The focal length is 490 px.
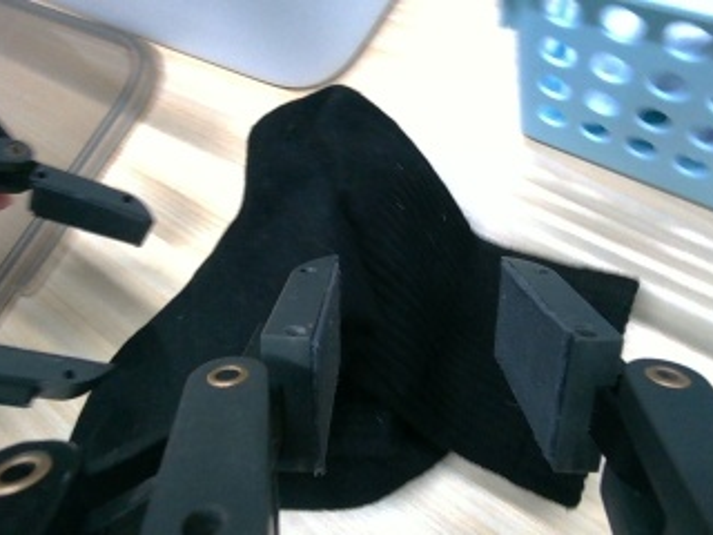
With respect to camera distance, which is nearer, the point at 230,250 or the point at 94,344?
the point at 230,250

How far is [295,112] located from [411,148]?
0.055 meters

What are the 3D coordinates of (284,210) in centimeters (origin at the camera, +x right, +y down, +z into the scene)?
(-2.6, -2.1, 18.0)

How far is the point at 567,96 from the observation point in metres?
0.148

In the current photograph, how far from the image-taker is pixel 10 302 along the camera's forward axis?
0.772 ft

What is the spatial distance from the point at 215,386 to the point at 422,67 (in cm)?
18.3

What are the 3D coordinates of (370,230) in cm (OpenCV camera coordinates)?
(0.5, -1.2, 16.4)

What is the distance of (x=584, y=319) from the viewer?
7.5 centimetres

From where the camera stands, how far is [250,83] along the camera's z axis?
238 mm

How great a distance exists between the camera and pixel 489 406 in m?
0.153

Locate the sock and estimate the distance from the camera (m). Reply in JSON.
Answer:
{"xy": [353, 257], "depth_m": 0.163}

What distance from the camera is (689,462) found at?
5.1 centimetres

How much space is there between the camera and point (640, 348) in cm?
15.0

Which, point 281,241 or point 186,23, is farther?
point 186,23

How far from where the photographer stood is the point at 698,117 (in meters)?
0.123

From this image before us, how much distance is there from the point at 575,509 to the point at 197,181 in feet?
0.648

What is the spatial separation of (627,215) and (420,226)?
7.3cm
